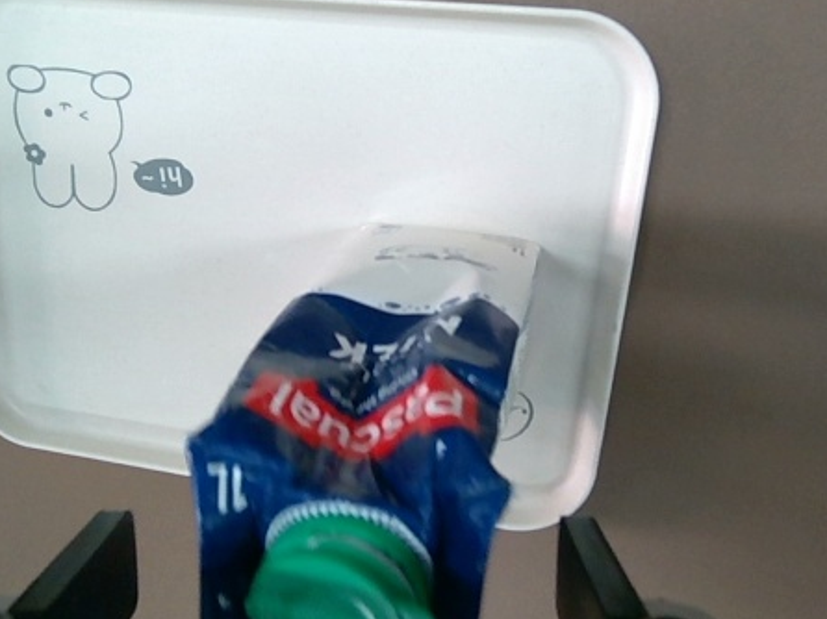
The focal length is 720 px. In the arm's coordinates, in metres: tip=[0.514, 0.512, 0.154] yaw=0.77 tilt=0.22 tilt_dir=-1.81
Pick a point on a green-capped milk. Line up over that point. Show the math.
Green-capped milk: pixel (358, 456)
Going straight down, the gripper lands at: (354, 534)
Error right in the image ≈ 0.008 m
Error up in the image ≈ 0.034 m
Image right, in the arm's axes = (cos(yaw), sin(yaw)) = (cos(0.77), sin(0.77)) = (0.718, 0.696)
Image up, in the arm's axes = (-sin(yaw), cos(yaw)) = (-0.696, 0.718)
Move = error right × image right + error up × image up = 0.008 × (0.718, 0.696) + 0.034 × (-0.696, 0.718) = (-0.018, 0.030) m
New position = tip + move = (0.514, 0.512) + (-0.018, 0.030) = (0.496, 0.542) m
Distance to move = √((-0.018)² + 0.030²) = 0.035 m
Lined up to begin with (within 0.02 m)? 0.035 ≥ 0.02, so no
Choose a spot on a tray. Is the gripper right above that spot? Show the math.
Tray: pixel (267, 160)
Going straight down, the gripper lands at: (354, 534)
Error right in the image ≈ -0.075 m
Error up in the image ≈ 0.072 m
Image right, in the arm's axes = (cos(yaw), sin(yaw)) = (cos(0.77), sin(0.77)) = (0.718, 0.696)
Image up, in the arm's axes = (-sin(yaw), cos(yaw)) = (-0.696, 0.718)
Move = error right × image right + error up × image up = -0.075 × (0.718, 0.696) + 0.072 × (-0.696, 0.718) = (-0.104, -0.001) m
New position = tip + move = (0.514, 0.512) + (-0.104, -0.001) = (0.410, 0.511) m
Distance to move = √((-0.104)² + (-0.001)²) = 0.104 m
Lined up (within 0.02 m)? 0.104 ≥ 0.02, so no
